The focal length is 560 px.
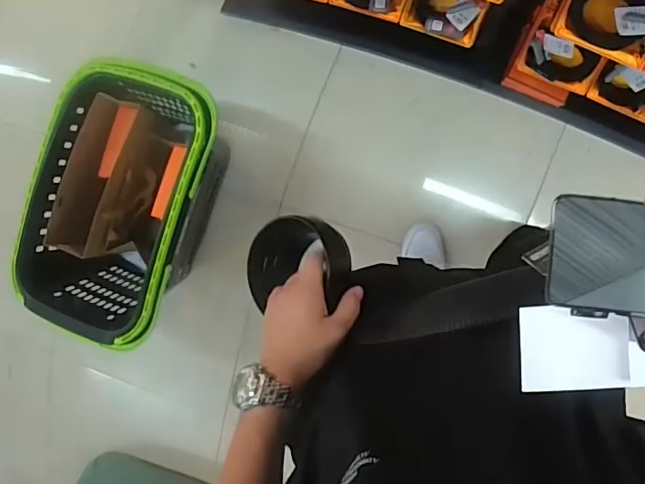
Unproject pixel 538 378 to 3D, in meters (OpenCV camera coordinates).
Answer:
(0.109, 0.069, 0.265)

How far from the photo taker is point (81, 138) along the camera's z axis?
3.339ft

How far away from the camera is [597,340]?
0.823 feet

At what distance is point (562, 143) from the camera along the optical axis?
54.48 inches

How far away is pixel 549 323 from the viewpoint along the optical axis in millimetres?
269

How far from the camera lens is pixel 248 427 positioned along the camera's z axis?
462 millimetres

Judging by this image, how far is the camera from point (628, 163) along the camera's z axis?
1.33 metres

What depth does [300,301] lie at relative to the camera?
515 millimetres

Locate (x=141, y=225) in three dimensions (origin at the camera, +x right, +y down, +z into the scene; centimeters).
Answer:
(-39.3, -4.8, 117.0)

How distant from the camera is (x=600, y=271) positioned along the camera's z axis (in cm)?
17.4

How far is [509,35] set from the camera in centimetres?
117.7
